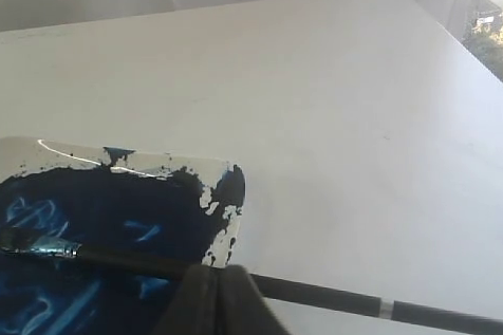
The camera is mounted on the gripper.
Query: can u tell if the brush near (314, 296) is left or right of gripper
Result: Right
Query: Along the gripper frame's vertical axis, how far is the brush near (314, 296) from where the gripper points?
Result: 103 mm down
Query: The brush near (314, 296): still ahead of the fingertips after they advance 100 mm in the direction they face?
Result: Yes
